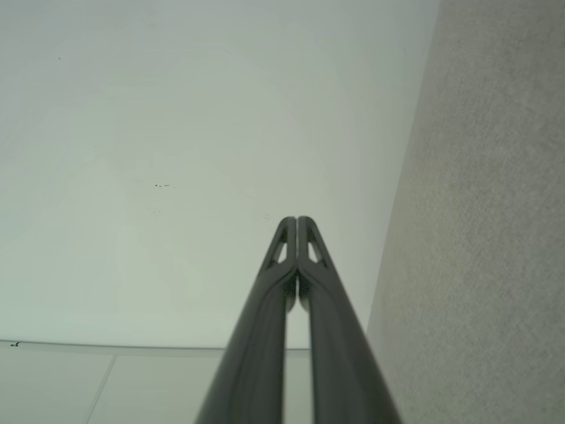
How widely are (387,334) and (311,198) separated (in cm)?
34.7

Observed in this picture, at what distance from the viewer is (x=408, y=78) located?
51.9cm

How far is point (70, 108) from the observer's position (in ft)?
1.92

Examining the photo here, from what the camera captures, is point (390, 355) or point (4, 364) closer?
point (390, 355)

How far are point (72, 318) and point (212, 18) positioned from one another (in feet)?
3.37

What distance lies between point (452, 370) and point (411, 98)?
47.7 cm

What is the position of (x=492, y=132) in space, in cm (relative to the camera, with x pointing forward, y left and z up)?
(18.5, -14.2, 5.4)

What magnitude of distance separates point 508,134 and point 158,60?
1.853ft

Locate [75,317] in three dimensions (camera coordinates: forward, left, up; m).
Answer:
(0.968, 0.694, -0.354)

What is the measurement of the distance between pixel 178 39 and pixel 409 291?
0.55m

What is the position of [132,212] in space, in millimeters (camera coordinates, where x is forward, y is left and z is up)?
(724, 372, 0)

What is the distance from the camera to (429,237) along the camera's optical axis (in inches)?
10.91

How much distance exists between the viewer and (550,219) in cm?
14.3

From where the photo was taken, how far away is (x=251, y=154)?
0.62 meters

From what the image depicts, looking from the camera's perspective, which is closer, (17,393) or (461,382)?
(461,382)

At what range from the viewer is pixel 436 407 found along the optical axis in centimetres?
26.2

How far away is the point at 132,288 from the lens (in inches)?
34.54

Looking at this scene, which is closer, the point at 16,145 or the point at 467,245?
the point at 467,245

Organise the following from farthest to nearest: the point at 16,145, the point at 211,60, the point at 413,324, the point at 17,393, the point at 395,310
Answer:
1. the point at 17,393
2. the point at 16,145
3. the point at 211,60
4. the point at 395,310
5. the point at 413,324

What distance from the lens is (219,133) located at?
60.0 centimetres

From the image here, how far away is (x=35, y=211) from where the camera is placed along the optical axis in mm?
736

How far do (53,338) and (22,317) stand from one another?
4.93 inches

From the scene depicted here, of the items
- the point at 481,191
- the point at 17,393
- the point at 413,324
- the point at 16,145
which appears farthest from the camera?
the point at 17,393
